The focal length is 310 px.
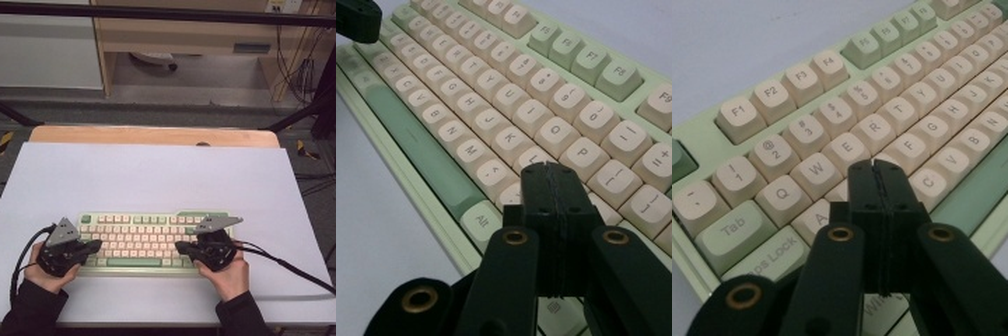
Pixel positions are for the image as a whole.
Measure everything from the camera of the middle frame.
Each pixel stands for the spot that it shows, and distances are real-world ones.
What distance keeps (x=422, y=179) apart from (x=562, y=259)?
10.9cm

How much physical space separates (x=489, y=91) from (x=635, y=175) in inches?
3.73

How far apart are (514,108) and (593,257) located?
118 millimetres

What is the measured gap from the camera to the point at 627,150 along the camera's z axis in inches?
5.29

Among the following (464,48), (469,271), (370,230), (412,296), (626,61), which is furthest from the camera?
(464,48)

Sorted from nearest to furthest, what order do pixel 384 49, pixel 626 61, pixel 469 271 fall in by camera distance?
pixel 469 271
pixel 626 61
pixel 384 49

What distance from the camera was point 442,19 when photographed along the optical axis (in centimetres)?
22.6

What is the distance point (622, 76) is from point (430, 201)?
0.117 meters

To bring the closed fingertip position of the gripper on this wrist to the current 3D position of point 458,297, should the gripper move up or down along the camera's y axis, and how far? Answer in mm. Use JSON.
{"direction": "down", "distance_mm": 19}

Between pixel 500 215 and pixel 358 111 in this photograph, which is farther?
pixel 358 111

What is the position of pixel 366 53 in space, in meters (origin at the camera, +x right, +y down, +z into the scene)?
(-0.102, -0.085, 0.231)

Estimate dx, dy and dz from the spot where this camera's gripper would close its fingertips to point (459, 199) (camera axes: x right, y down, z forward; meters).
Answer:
(-0.035, 0.009, 0.035)

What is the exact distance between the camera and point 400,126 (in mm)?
182

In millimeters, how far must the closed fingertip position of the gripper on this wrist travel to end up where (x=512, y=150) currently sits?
45

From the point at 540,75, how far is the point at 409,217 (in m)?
0.112

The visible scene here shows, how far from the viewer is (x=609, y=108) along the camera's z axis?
14.6cm

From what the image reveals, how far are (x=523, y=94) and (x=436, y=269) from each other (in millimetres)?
105

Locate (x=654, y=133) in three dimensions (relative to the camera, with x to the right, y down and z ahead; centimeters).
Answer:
(7.1, -1.6, 14.0)

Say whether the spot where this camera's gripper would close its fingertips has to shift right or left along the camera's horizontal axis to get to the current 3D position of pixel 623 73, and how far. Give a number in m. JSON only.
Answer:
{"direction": "right", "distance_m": 0.047}

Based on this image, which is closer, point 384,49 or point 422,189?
point 422,189

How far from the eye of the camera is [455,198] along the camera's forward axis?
148 millimetres

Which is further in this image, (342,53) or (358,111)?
(342,53)

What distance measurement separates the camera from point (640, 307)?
4.5cm

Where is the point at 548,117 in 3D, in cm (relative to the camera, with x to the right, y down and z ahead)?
(2.3, -2.7, 15.9)

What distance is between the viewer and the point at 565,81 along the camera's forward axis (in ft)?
0.549

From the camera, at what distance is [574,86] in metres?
0.159

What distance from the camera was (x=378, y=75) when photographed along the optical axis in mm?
220
